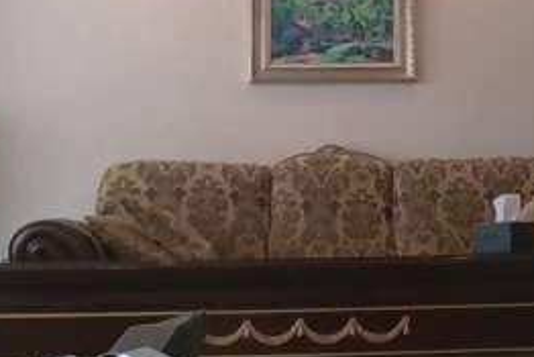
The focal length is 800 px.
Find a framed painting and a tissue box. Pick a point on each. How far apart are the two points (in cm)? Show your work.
Framed painting: pixel (331, 15), depth ≈ 389.1 cm
Tissue box: pixel (516, 235), depth ≈ 200.1 cm
Offset in the image plane ≈ 100.8 cm
Depth offset = 389.1 − 200.1 = 189.0 cm
Total distance = √(offset in the image plane² + depth offset²) = √(100.8² + 189.0²) = 214.2 cm
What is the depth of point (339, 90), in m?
3.84
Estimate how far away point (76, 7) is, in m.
3.86
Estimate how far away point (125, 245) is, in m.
2.88
